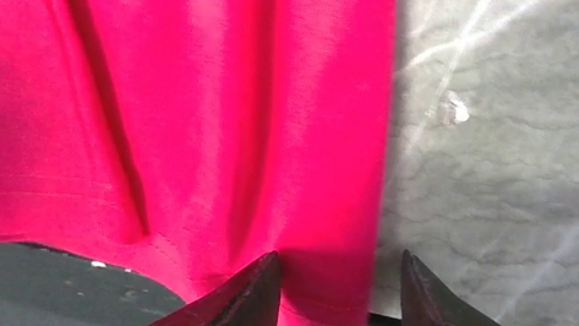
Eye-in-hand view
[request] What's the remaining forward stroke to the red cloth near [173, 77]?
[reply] 3.1 centimetres
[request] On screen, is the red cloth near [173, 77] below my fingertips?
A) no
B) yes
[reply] A)
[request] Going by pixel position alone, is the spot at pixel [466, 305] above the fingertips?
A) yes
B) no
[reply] B)
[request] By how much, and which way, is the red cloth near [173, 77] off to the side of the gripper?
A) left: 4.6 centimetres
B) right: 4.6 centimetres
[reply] A)
